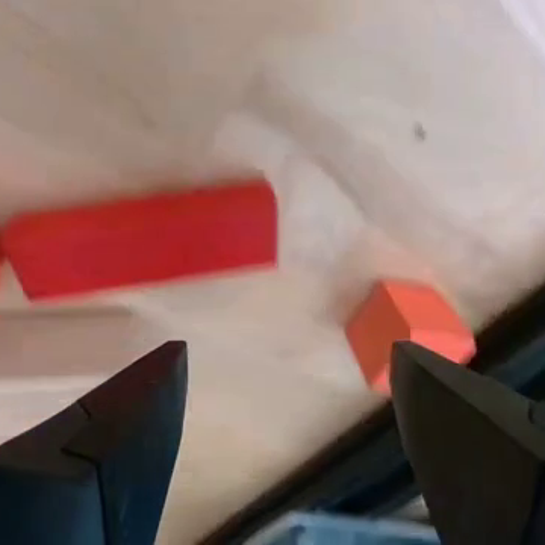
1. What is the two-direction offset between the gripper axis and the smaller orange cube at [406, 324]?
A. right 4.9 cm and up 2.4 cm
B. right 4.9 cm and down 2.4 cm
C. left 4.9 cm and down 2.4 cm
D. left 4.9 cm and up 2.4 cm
B.
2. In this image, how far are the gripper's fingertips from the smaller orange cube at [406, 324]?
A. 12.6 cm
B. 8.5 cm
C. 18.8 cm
B.
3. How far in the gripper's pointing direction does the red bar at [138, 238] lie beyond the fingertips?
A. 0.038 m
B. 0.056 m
A.
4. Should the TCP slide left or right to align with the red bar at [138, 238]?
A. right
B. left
B.
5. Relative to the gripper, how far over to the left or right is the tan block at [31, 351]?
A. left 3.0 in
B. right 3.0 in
A.
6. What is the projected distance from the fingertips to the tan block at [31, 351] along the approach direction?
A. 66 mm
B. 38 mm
B.
